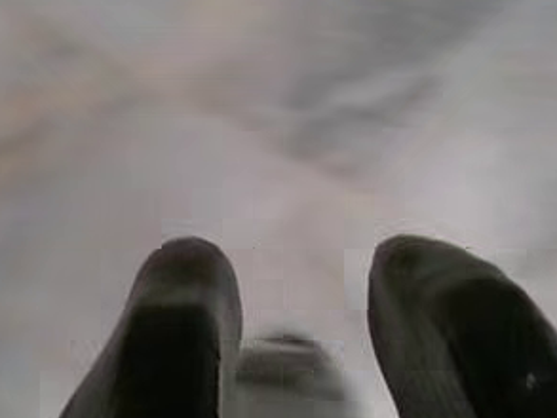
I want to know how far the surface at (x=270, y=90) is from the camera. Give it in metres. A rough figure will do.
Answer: approx. 0.66 meters
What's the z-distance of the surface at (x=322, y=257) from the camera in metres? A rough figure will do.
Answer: approx. 0.62 meters
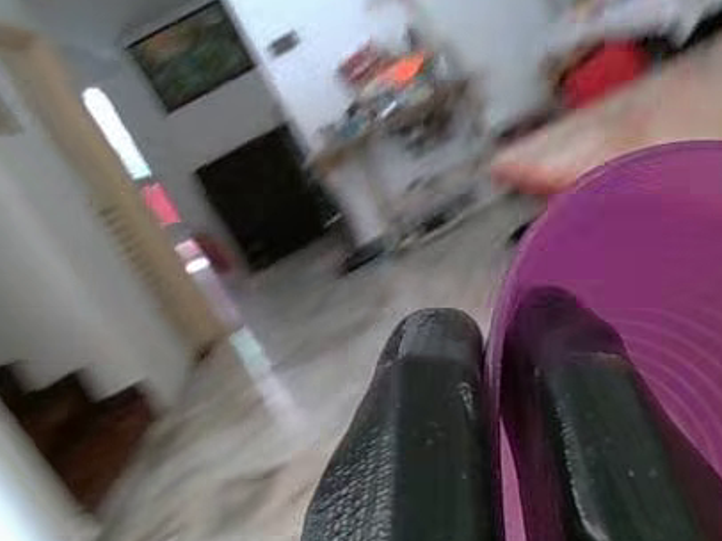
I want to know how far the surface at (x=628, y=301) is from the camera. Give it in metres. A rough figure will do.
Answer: approx. 0.12 meters
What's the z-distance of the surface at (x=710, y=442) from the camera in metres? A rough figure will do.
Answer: approx. 0.13 meters
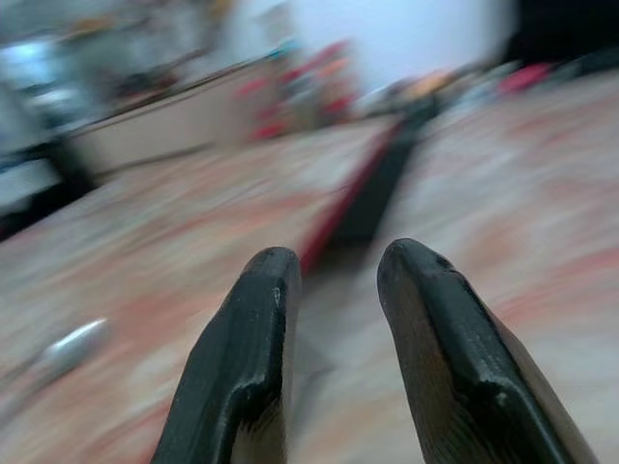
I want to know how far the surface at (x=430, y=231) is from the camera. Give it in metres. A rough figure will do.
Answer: approx. 0.38 meters
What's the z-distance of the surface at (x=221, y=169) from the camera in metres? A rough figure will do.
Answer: approx. 0.87 meters
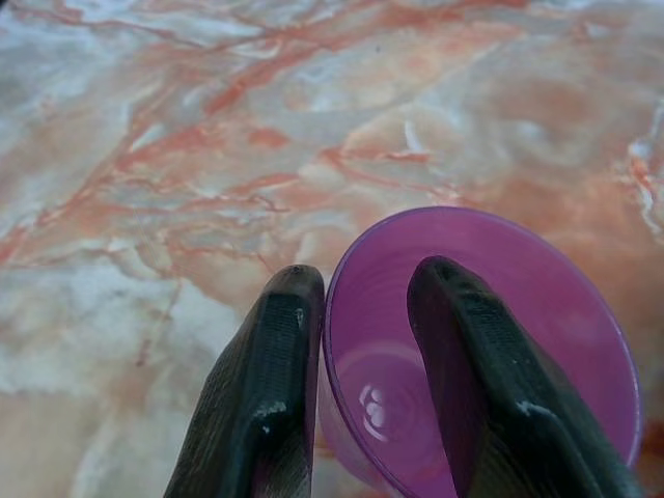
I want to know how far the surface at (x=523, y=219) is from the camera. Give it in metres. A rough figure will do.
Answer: approx. 0.22 meters
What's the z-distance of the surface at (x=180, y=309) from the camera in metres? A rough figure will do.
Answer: approx. 0.20 meters
